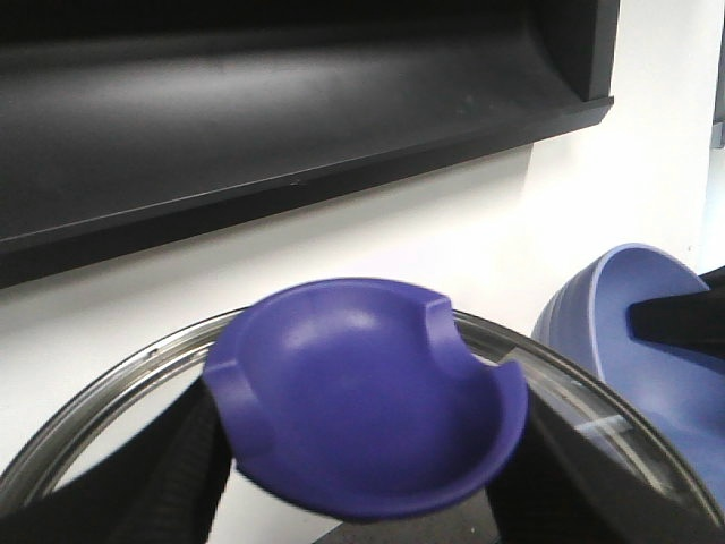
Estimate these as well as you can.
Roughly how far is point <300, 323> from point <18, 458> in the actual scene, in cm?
My estimate is 8.4 centimetres.

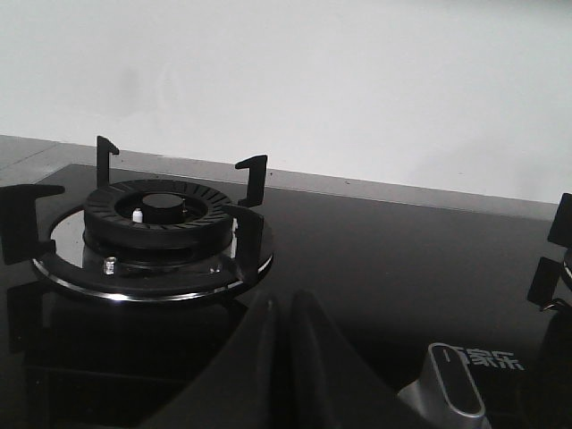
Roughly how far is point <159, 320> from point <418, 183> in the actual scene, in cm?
My estimate is 44.6 centimetres.

